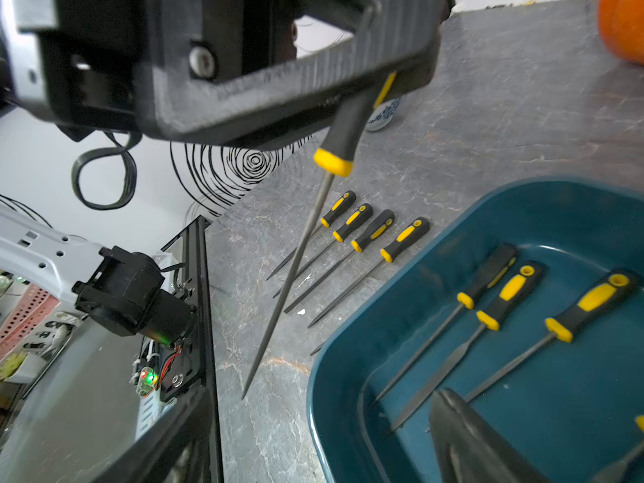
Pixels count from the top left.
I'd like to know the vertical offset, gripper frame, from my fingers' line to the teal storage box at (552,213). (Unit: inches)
Nudge it 0.5 inches up.
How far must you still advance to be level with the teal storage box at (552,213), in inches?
5.4 inches forward.
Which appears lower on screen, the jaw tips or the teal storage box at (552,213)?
In the shot, the jaw tips appear lower than the teal storage box at (552,213).
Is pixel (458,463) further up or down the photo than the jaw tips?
Pixel (458,463) is further down in the photo.
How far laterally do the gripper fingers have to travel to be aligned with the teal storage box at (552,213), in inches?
Roughly 7.0 inches right for the teal storage box at (552,213).
